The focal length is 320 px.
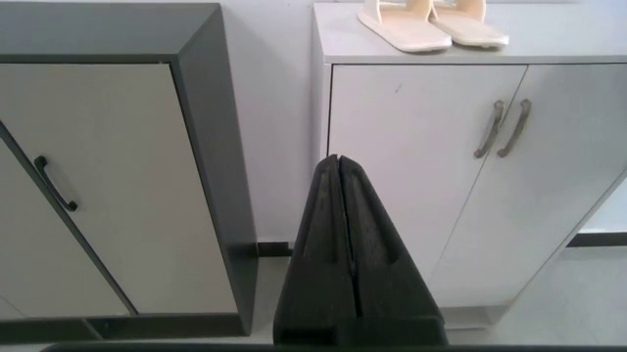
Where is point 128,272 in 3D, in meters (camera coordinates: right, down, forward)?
(-0.338, 0.169, 0.582)

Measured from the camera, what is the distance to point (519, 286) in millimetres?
692

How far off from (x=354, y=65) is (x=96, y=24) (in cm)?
36.9

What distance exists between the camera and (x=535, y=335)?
0.800 metres

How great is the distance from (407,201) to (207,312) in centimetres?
49.9

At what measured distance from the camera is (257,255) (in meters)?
0.917

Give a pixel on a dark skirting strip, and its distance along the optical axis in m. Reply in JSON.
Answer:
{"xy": [599, 238], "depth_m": 0.992}

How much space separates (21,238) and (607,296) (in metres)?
1.368

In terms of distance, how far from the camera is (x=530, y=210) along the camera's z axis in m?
0.527

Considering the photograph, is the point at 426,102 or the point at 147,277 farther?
the point at 147,277

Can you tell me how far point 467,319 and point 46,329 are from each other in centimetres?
102.9

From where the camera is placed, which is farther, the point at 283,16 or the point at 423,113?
the point at 283,16

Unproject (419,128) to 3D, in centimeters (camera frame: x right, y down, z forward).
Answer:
(14.1, -6.9, 41.8)

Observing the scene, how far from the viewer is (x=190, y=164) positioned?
44.1 centimetres

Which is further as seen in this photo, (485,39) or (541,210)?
(541,210)

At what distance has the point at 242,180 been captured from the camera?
0.721 m

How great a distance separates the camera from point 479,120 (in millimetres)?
412

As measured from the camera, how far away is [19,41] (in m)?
0.375
